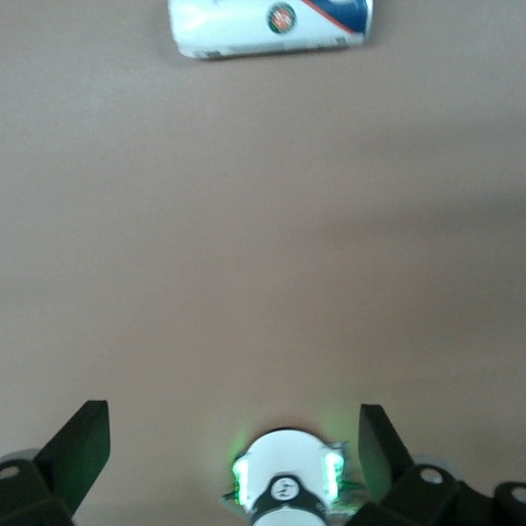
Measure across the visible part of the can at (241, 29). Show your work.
Physical span ≈ 21.0 cm
Edge pixels: (172, 29), (369, 29)
Span in pixels = 369 − 172 = 197 px
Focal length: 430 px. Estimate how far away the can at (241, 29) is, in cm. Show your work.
Distance = focal length × physical span / span in pixels = 430 × 21.0 / 197 = 45.8 cm
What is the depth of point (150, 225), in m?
0.599
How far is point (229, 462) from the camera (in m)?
0.763
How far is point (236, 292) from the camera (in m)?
0.635
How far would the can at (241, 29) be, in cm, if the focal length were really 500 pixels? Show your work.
Distance = focal length × physical span / span in pixels = 500 × 21.0 / 197 = 53.3 cm
